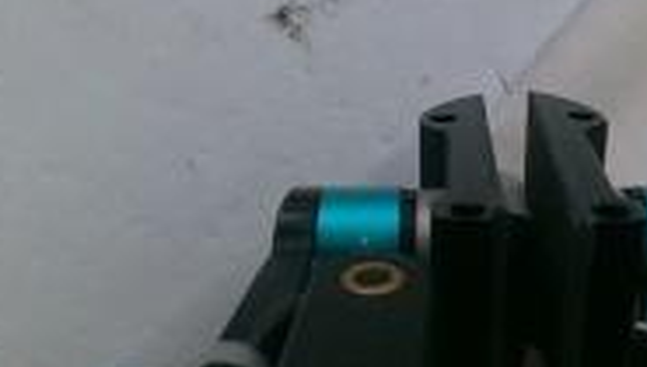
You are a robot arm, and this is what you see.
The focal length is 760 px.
Compare the depth of pixel 589,253 and pixel 12,85; which is closer to the camera?
a: pixel 589,253
b: pixel 12,85
a
Please verify whether the lens is less than 5.9 cm from pixel 99,239.
a: Yes
b: No
b
How much distance separates the camera from pixel 337,288?
a: 11.8 cm
b: 7.2 cm
b
Which one is less deep in the scene, pixel 519,22 or pixel 459,225?
a: pixel 519,22
b: pixel 459,225
b
From the camera, how far is pixel 267,365?
a: 7.4 cm
b: 16.3 cm
a
